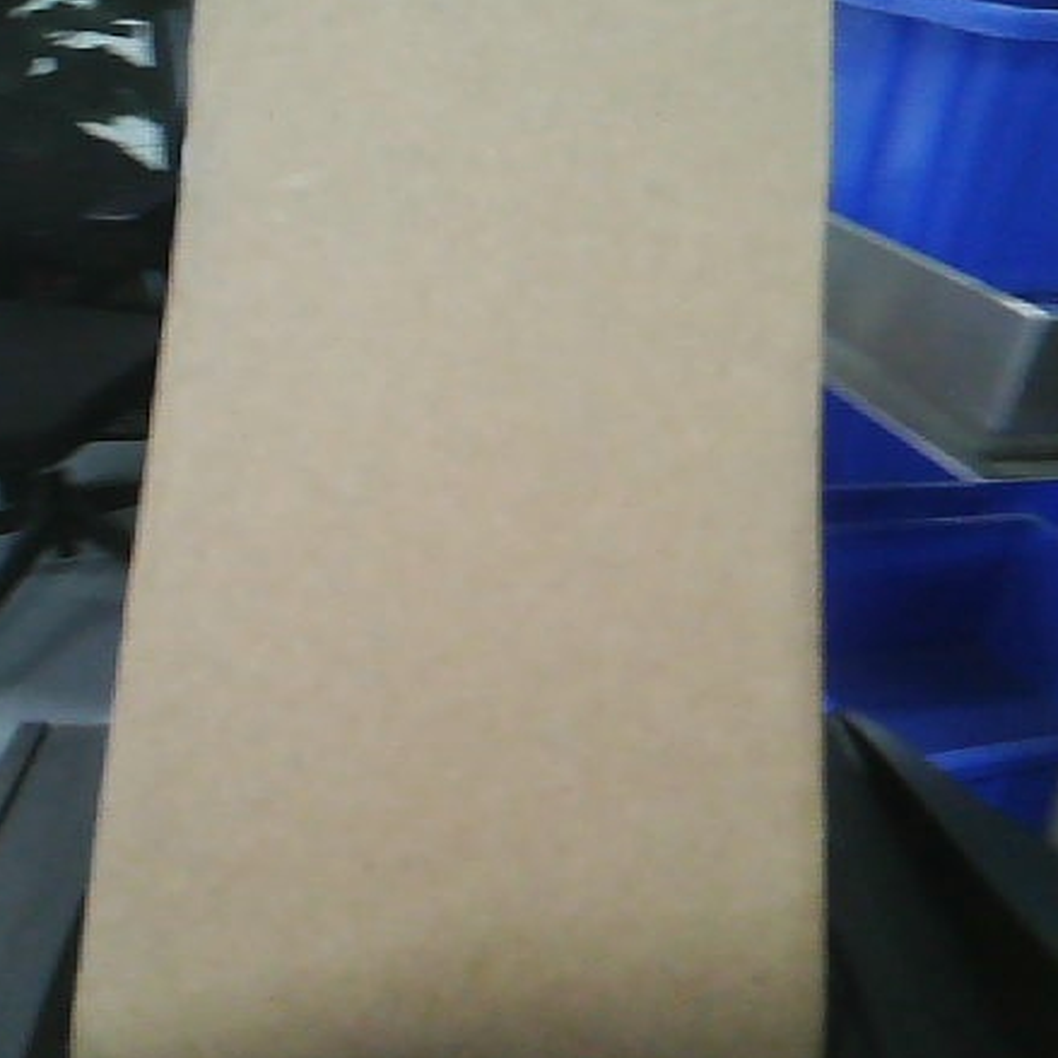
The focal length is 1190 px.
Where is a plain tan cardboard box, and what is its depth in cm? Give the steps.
Pixel: (471, 538)
Edges: (142, 508), (817, 513)
Size in the image = √((817 − 142)² + (513 − 508)²) = 675 px
Real size ≈ 4.5 cm
Depth = focal length × real size ÷ size in the image = 1190 × 4.5 ÷ 675 = 7.9 cm
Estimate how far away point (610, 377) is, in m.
0.080
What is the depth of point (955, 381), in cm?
72.9
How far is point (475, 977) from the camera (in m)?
0.071
